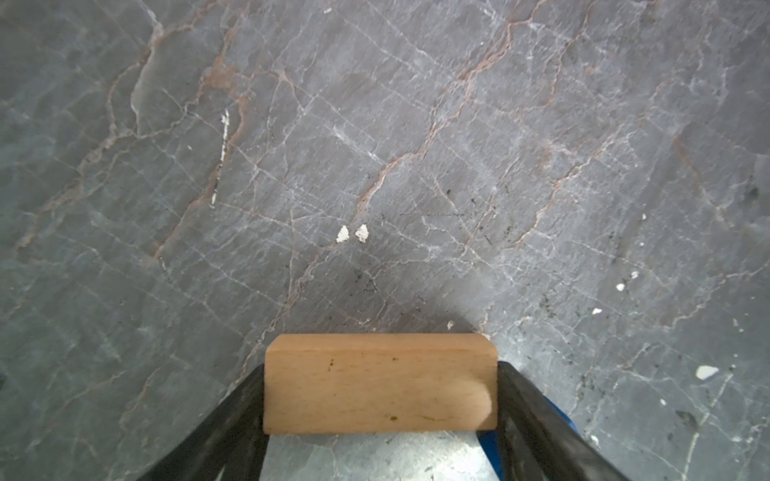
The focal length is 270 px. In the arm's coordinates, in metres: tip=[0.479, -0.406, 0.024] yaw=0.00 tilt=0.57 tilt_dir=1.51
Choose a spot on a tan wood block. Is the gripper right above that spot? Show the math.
Tan wood block: pixel (381, 383)
Going straight down, the gripper lands at: (382, 382)
Gap right in the image ≈ -0.001 m
Gap up in the image ≈ 0.004 m
Image right, in the arm's axes = (cos(yaw), sin(yaw)) = (cos(0.00), sin(0.00)) = (1.000, 0.000)
Image up, in the arm's axes = (-sin(yaw), cos(yaw)) = (0.000, 1.000)
Move = gap right * image right + gap up * image up = -0.001 * (1.000, 0.000) + 0.004 * (0.000, 1.000) = (-0.001, 0.004) m
Target = tip + move = (0.479, -0.406) + (-0.001, 0.004) = (0.478, -0.402) m
Distance to move = sqrt((-0.001)^2 + 0.004^2) = 0.004 m
Lined up (within 0.02 m)? 0.004 < 0.02, so yes
